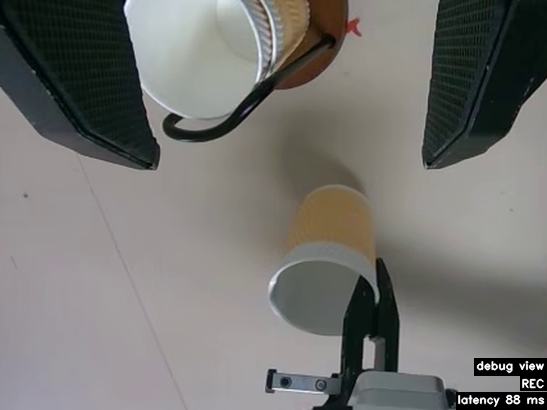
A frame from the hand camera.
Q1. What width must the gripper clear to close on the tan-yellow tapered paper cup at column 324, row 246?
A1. 63 mm or so.

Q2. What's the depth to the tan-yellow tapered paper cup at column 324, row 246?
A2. I'd say 317 mm.

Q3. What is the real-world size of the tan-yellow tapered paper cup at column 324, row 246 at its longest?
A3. 107 mm.

